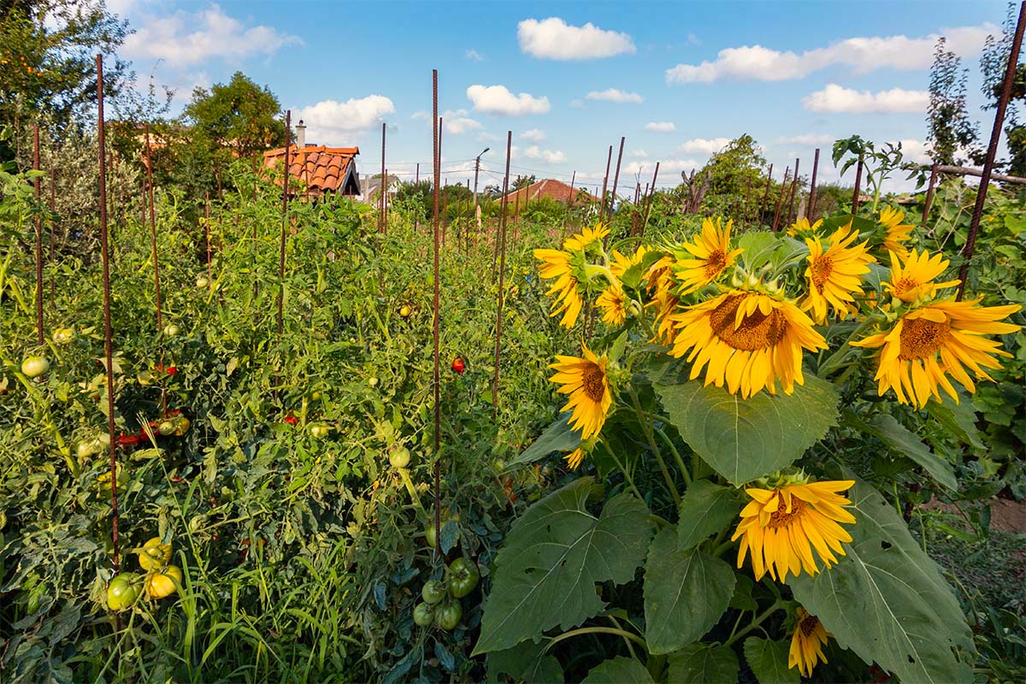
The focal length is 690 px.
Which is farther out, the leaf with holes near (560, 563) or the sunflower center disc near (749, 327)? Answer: The leaf with holes is more distant.
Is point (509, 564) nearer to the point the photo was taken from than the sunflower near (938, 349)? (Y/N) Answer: N
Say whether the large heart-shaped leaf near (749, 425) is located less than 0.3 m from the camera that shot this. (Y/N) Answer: N
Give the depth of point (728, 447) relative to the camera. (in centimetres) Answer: Somewhere near 64.3 cm.
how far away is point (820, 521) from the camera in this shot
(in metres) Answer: The camera is 0.674 m from point (820, 521).
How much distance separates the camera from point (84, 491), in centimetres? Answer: About 101.9 cm.
